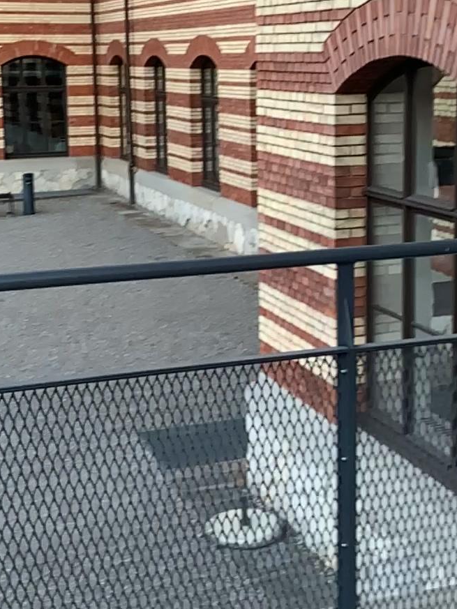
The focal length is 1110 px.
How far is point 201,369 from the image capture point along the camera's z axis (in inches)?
88.7

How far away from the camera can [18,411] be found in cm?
214

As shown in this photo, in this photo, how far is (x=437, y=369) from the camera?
246 cm

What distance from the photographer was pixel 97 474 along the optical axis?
87.7 inches

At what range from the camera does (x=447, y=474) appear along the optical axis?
251 centimetres

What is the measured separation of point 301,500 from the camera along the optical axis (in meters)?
2.40

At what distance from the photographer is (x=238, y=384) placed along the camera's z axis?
7.52 feet

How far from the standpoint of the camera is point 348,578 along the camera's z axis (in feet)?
8.05
